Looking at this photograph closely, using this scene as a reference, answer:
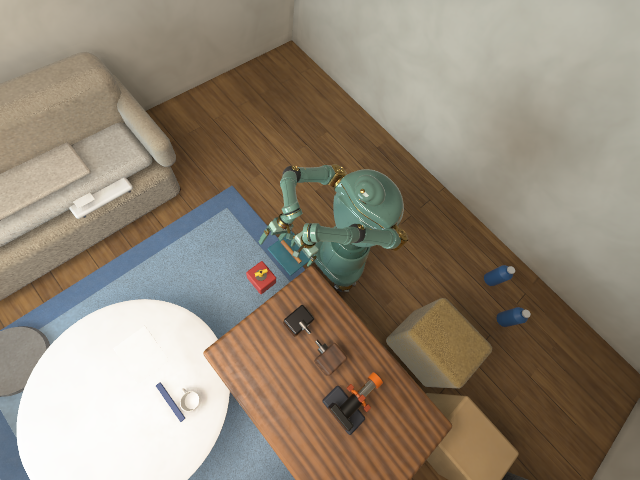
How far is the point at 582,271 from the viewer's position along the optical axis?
2.806m

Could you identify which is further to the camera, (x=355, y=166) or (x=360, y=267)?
(x=355, y=166)

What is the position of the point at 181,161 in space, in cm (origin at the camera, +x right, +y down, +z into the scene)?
(-126.4, -71.7, 313.3)

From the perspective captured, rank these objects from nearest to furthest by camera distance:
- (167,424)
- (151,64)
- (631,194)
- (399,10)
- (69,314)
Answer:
(167,424), (631,194), (69,314), (399,10), (151,64)

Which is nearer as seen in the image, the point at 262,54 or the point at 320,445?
the point at 320,445

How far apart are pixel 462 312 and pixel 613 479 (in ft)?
4.910

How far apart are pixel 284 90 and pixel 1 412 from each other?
3.477 meters

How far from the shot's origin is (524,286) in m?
3.134

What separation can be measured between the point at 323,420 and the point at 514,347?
6.456 ft

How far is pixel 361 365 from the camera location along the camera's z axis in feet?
6.324

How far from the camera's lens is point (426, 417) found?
1.872m

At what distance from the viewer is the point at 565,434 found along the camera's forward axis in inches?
106.09

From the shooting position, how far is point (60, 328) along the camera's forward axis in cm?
246.8

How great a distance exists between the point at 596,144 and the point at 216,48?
3.214 metres

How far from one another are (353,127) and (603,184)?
7.048ft

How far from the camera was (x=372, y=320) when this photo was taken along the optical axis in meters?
2.824

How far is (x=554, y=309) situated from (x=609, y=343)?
0.530 m

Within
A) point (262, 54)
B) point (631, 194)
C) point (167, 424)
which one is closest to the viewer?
point (167, 424)

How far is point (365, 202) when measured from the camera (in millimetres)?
1648

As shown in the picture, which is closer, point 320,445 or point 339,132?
point 320,445

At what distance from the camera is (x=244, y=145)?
3290mm

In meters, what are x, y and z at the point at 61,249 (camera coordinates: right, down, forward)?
(-1.867, 0.069, 2.478)

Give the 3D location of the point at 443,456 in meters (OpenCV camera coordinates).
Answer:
(0.739, 1.296, 2.055)
